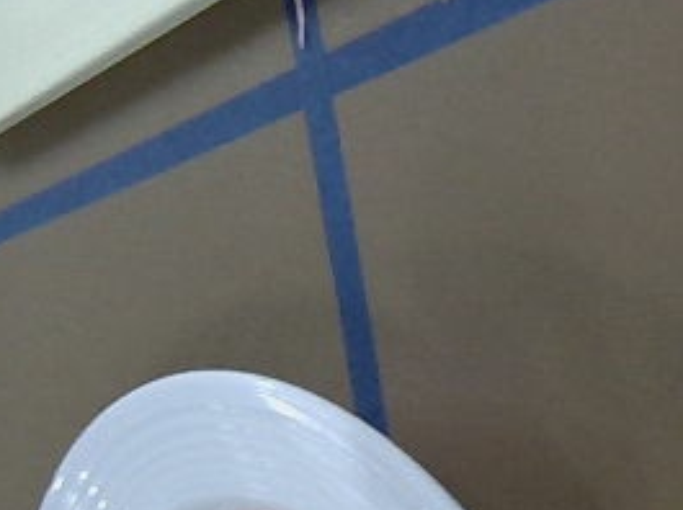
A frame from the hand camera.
Input: Where along the depth axis is the surface at <192, 475>, counting from the camera?
A: 0.274 m
B: 0.525 m
C: 1.007 m
Output: A
Input: Where along the depth axis is the surface at <197, 349>, counting from the camera?
A: 0.326 m
B: 0.211 m
Output: A
Input: Where along the depth axis is the surface at <588, 279>, counting from the camera?
A: 0.142 m
B: 0.228 m
C: 0.089 m
Output: B
Input: Where along the depth axis is the surface at <181, 251>, counting from the camera?
A: 0.329 m
B: 0.591 m
Output: A
Input: Where along the depth axis is the surface at <274, 415>, counting from the camera?
A: 0.245 m
B: 0.477 m
Output: A
